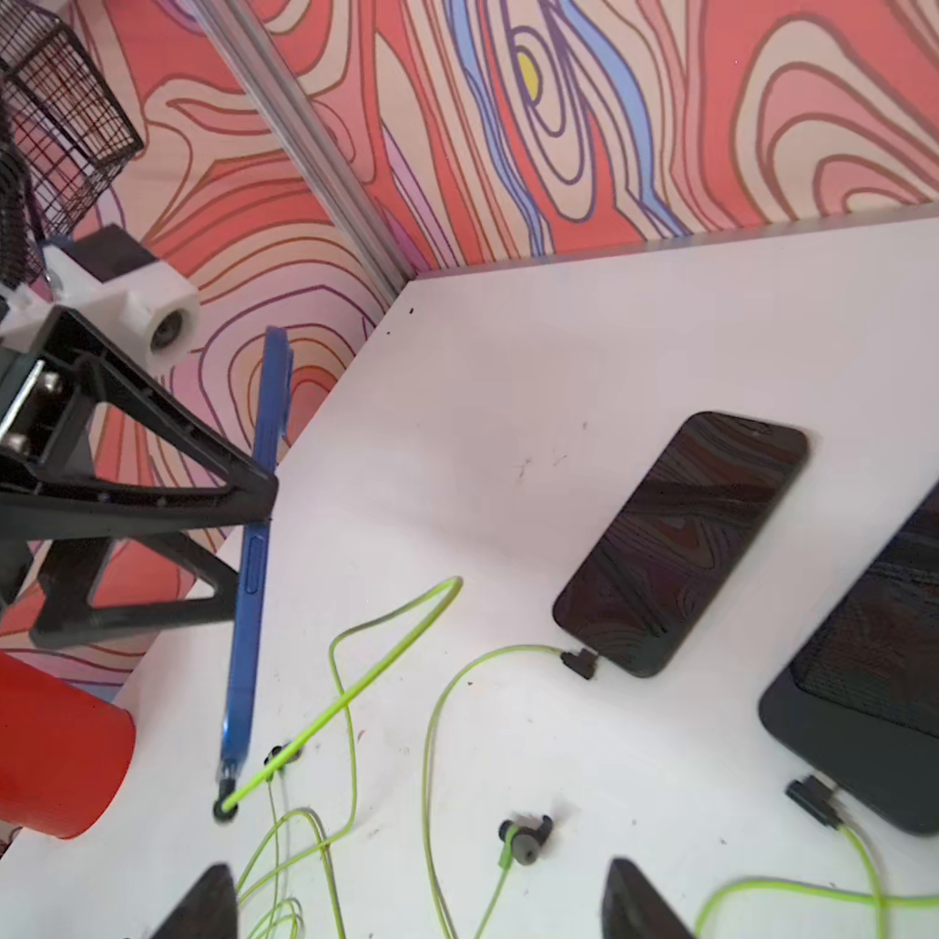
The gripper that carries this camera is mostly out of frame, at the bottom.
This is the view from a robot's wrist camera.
Exercise: find the lateral displacement from the fingertips to the phone at <644, 586>. Measure in centimetres. Use signs: + is right.
11.7
What is the depth gap between the gripper fingertips and the phone at <644, 586>, along the approach direction only? Measure in centimetres.
22.5
